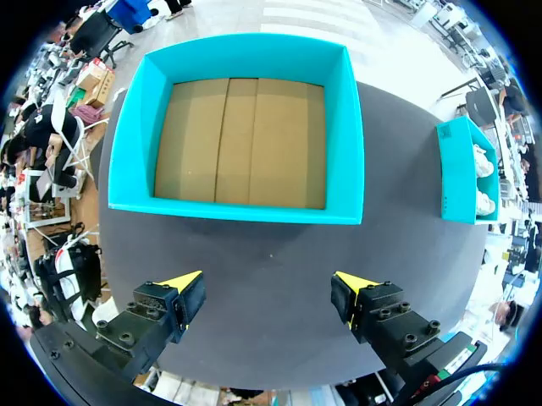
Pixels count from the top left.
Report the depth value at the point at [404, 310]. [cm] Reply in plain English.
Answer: Somewhere near 5.2 cm.
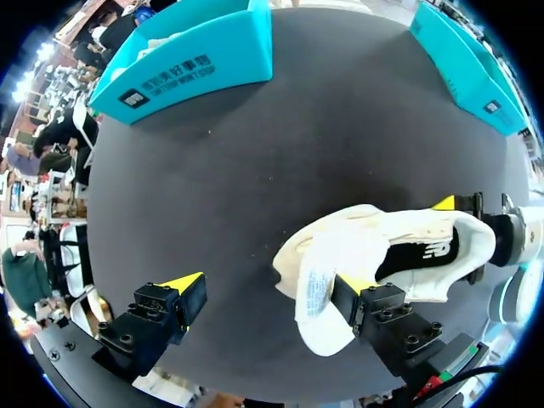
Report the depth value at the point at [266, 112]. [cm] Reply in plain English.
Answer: Somewhere near 24.4 cm.
